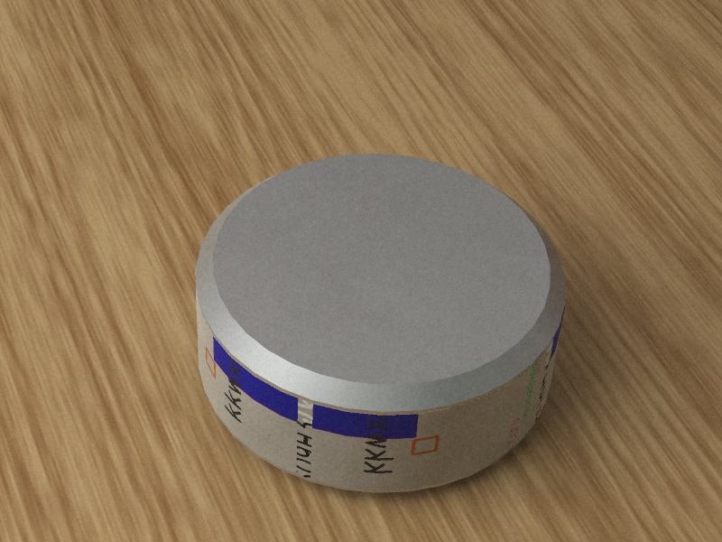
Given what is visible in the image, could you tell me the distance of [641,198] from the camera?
430 mm

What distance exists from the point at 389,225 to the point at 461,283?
0.025 m

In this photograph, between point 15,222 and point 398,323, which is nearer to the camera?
point 398,323

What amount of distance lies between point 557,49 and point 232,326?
185 millimetres

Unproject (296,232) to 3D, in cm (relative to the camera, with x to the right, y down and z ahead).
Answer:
(-1.5, -0.9, 36.1)

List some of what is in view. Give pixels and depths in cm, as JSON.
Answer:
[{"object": "can", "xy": [377, 322], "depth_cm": 34.1}]

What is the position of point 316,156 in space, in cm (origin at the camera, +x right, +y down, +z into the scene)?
(-1.3, -3.2, 43.7)

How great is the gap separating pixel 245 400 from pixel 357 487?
0.031 m

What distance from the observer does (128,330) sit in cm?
38.5

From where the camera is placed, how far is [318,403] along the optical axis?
32.9 cm

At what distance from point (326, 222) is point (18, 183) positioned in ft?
0.341

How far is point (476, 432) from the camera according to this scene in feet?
1.118

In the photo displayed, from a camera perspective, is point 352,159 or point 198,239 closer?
point 352,159

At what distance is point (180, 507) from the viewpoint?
13.62 inches

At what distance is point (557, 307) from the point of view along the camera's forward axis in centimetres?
35.1

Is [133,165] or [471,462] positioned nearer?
[471,462]

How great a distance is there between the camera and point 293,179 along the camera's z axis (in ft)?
1.231

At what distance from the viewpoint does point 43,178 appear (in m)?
0.425
